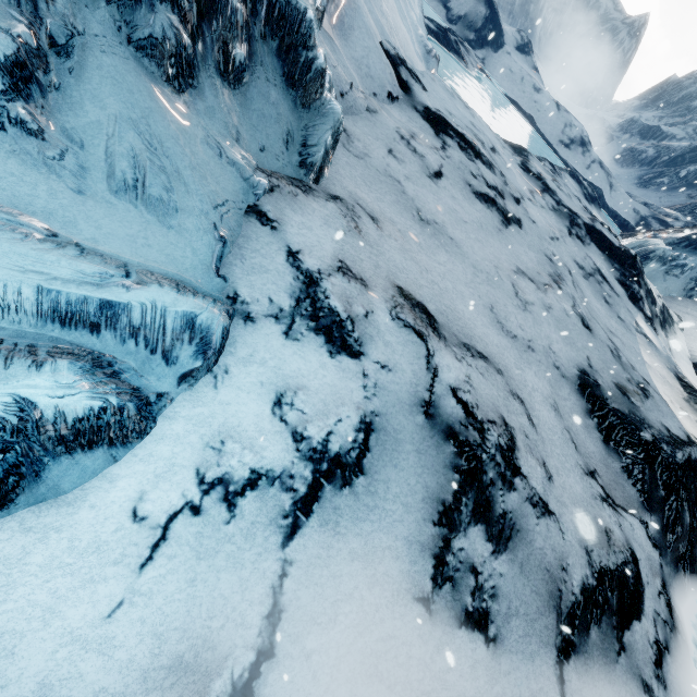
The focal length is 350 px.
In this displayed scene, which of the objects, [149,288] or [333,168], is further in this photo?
[333,168]

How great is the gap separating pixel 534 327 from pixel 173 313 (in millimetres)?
7461

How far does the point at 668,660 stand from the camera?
198 inches

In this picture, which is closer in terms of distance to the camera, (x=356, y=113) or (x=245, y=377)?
(x=245, y=377)

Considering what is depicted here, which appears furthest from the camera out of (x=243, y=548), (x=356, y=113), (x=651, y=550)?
(x=356, y=113)

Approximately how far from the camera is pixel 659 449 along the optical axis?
7.22m

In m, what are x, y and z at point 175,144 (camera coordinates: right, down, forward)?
(-1.71, -2.02, 3.45)

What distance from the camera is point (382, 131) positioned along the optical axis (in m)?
8.29

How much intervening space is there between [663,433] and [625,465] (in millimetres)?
1798

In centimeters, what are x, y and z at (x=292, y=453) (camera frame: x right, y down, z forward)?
(-50, 94, 313)

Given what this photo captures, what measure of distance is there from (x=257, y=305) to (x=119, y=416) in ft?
5.64

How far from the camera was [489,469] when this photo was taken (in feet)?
14.2

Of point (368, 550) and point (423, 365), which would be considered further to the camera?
point (423, 365)

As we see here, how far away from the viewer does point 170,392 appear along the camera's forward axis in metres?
2.80

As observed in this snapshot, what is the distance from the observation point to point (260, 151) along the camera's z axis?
15.2 feet

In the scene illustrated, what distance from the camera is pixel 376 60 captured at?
956 centimetres

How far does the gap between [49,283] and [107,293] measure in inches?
12.3

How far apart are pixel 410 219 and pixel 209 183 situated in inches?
171

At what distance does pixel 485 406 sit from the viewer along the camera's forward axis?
191 inches

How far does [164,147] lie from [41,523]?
323 centimetres

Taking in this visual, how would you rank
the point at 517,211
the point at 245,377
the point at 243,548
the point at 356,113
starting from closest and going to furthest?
the point at 243,548 < the point at 245,377 < the point at 356,113 < the point at 517,211

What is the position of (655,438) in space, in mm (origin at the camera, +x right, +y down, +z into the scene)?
(6460, 1893, 7344)

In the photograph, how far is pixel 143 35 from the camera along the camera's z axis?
125 inches
